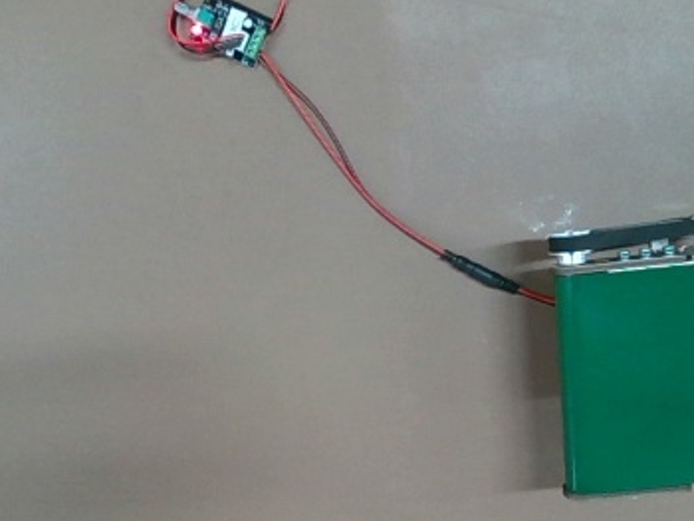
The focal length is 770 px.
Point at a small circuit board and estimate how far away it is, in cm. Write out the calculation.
Pixel: (229, 20)
Opposite edges: (192, 12), (263, 44)
Size in pixels = √((263 − 192)² + (44 − 12)²) = 78 px
True size ≈ 5.2 cm
Distance = focal length × true size ÷ size in pixels = 770 × 5.2 ÷ 78 = 51.3 cm
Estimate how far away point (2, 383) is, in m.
0.588
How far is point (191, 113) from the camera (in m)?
0.546
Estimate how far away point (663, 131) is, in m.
0.536
